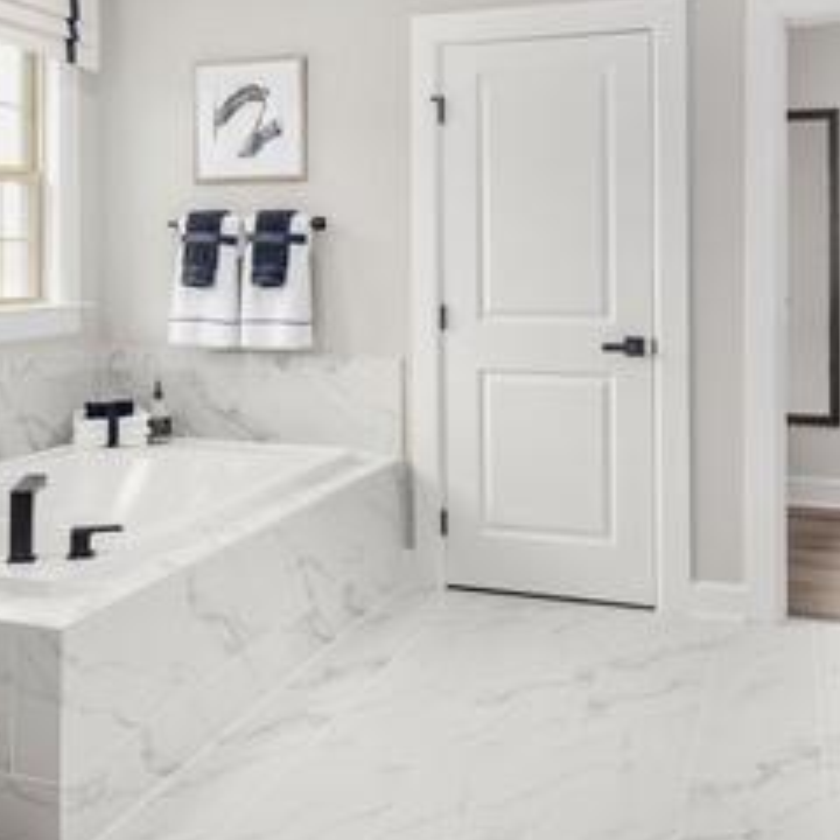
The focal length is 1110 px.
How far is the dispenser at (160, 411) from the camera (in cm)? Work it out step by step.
Opposite edges: (158, 379), (160, 443)
Physical size ≈ 25.7 cm
Size in the image = sqrt((160 - 158)^2 + (443 - 379)^2) = 64 px
Distance = focal length * physical size / size in the image = 1110 * 25.7 / 64 = 445.7 cm
